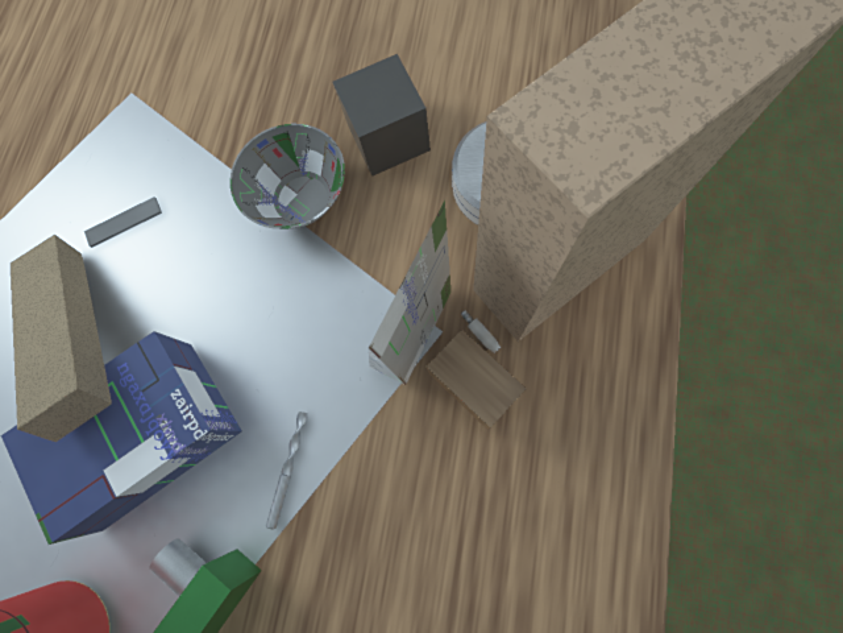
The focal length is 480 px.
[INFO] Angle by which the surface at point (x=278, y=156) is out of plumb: 31 deg
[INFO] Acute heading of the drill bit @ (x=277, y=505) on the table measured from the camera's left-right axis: 77 deg
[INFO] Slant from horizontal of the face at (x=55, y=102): 0 deg
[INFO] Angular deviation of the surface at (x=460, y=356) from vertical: 90 deg
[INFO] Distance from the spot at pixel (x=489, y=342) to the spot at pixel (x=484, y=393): 51 millimetres
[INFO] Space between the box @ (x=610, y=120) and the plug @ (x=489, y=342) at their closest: 12 millimetres
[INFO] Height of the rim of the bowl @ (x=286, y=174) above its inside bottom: 38 millimetres
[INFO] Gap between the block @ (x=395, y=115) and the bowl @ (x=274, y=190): 16 millimetres
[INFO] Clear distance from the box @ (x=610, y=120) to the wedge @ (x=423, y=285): 17 millimetres
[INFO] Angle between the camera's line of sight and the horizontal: 75 deg
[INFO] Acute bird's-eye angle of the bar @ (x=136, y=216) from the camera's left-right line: 27 deg
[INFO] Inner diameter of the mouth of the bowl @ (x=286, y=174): 86 millimetres
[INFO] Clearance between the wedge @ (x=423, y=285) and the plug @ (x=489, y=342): 15 millimetres
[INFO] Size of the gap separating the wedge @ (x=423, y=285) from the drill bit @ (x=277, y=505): 57 millimetres
